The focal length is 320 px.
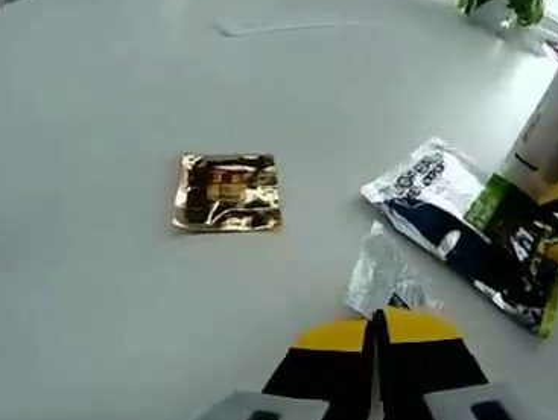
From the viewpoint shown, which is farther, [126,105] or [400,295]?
[126,105]

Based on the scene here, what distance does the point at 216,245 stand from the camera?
0.174m

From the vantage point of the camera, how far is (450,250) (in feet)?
0.586

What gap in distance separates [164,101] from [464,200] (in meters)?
0.255

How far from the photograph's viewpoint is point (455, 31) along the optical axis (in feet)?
1.864

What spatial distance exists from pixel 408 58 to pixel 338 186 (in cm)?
29.4

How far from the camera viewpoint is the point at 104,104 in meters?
0.245

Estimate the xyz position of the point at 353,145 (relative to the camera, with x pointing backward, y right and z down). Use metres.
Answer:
(-0.241, 0.057, -0.050)

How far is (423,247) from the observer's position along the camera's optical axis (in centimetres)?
18.1

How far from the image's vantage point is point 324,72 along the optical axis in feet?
1.047

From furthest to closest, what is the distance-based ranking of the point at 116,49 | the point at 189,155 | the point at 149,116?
the point at 116,49
the point at 149,116
the point at 189,155

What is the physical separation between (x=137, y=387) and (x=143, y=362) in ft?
0.042

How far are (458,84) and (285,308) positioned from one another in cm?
37.2

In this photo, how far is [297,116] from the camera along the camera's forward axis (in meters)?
0.259

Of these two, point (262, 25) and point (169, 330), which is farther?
point (262, 25)

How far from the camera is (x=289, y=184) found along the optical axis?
208mm

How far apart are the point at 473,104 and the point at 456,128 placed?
86mm

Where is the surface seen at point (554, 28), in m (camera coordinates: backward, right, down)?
(-1.326, 1.831, -1.231)

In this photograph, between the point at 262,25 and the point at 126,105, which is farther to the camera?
the point at 262,25

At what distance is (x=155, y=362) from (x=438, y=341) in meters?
0.120

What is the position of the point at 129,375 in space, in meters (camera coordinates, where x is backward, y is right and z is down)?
(-0.124, -0.074, 0.077)

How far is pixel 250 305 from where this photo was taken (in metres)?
0.154

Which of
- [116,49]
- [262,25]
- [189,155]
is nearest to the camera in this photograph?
[189,155]
